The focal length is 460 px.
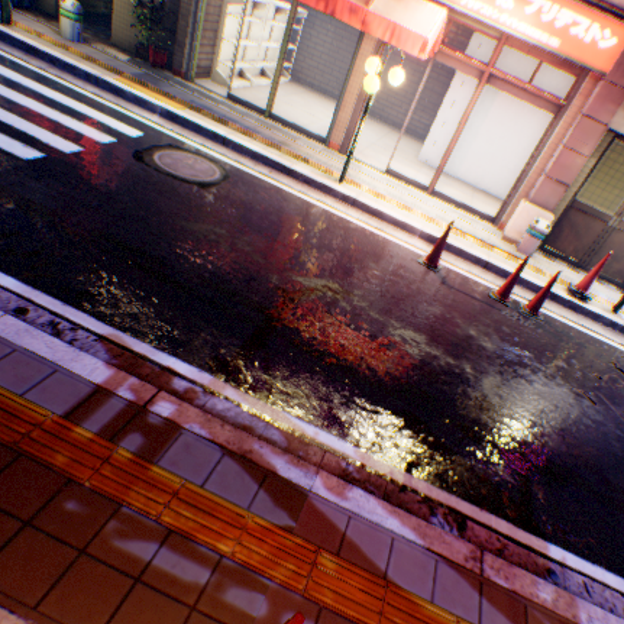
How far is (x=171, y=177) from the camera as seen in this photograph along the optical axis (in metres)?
7.43

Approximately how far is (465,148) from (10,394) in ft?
40.2

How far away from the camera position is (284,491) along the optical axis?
324cm

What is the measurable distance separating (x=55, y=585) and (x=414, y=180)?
33.4 feet

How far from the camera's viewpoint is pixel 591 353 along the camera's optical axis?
728cm

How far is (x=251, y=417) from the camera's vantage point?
3975 millimetres

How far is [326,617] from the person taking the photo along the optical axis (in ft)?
8.61

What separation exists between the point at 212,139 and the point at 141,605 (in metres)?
8.48

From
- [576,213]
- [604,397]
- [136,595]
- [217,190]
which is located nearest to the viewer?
[136,595]

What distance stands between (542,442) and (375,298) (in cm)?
277

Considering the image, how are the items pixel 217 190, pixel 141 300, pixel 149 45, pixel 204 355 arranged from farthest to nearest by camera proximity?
pixel 149 45, pixel 217 190, pixel 141 300, pixel 204 355

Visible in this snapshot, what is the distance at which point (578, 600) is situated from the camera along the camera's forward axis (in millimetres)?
3219

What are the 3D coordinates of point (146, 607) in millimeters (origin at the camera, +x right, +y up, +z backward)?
(-875, -1581, -2419)

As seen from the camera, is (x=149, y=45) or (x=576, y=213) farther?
(x=149, y=45)

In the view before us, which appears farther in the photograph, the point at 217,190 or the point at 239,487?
the point at 217,190

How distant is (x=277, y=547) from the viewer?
2.89 metres

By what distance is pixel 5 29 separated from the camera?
9.90m

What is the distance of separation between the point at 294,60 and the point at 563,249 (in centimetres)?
1095

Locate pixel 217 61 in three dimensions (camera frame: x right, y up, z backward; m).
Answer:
(-2.27, 6.11, -12.05)

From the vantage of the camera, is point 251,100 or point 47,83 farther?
point 251,100

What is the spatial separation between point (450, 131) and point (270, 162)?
5977 mm

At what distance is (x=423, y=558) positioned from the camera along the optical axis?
3131 mm

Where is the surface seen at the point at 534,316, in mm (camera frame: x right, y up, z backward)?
(3810, -91, -7685)
